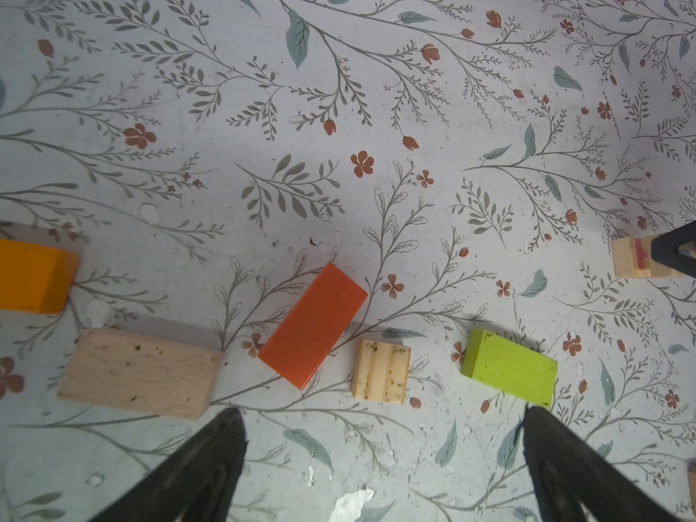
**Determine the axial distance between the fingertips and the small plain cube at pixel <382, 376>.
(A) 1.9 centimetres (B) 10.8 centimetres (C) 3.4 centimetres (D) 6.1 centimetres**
(D)

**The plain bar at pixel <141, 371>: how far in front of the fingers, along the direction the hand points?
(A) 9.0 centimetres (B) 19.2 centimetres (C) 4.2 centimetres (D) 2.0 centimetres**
(C)

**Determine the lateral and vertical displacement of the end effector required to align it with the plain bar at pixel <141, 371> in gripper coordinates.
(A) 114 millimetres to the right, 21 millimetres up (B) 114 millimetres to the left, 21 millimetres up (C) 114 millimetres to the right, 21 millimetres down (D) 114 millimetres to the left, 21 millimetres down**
(D)

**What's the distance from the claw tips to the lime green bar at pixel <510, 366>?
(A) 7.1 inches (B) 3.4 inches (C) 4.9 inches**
(C)

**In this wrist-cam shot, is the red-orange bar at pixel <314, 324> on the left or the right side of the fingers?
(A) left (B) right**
(A)

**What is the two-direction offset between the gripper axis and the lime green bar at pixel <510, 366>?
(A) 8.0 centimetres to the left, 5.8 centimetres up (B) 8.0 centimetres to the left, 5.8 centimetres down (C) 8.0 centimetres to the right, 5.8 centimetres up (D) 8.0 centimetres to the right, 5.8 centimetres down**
(D)

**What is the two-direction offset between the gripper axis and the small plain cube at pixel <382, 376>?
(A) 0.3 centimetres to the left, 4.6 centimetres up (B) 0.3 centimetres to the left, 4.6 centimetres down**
(B)

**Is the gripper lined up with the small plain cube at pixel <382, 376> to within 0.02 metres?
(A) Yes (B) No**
(B)

